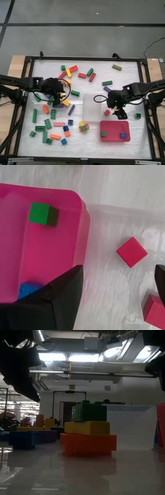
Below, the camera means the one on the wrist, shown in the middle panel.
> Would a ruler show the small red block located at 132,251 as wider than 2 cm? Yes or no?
Yes.
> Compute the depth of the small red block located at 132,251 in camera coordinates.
I'd estimate 19.9 cm.
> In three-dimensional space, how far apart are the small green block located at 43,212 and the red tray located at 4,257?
It comes to 9.2 cm.
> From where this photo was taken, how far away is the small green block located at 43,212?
It's about 21.8 cm away.
